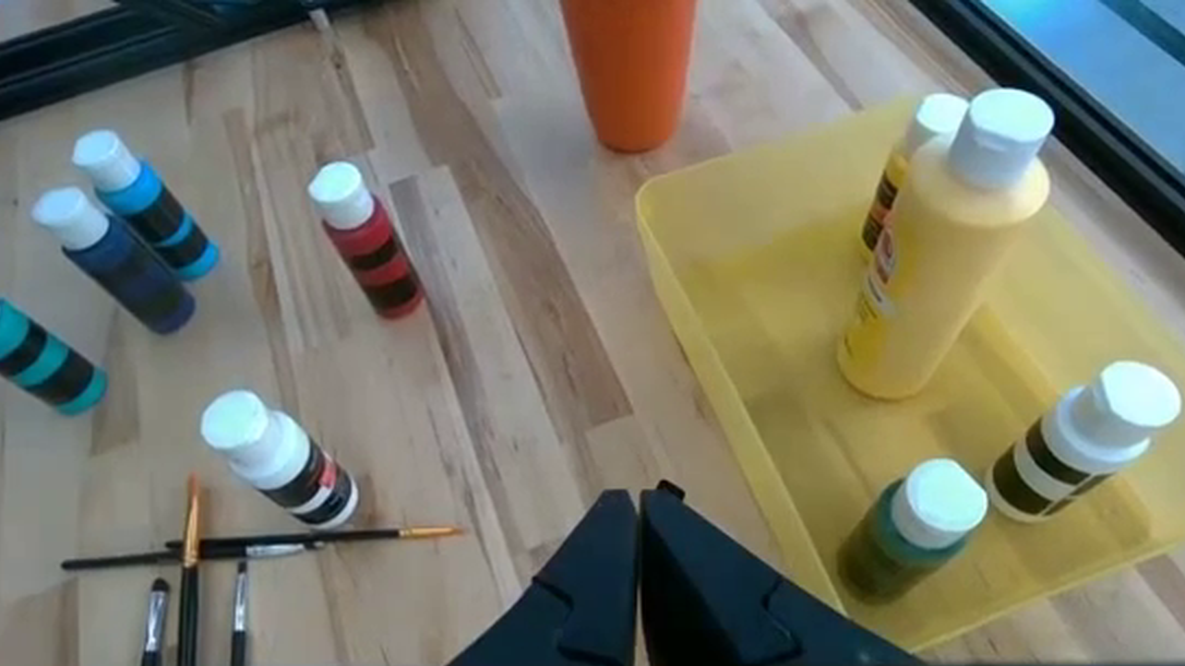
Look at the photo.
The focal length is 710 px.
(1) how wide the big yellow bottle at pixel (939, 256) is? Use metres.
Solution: 0.045 metres.
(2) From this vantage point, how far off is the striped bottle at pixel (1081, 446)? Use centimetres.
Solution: 27.2 centimetres.
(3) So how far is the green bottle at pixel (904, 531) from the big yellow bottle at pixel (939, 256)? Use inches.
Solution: 4.2 inches.
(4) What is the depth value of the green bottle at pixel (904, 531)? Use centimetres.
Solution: 25.2 centimetres.
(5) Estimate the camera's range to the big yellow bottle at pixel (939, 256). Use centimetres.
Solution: 27.3 centimetres.
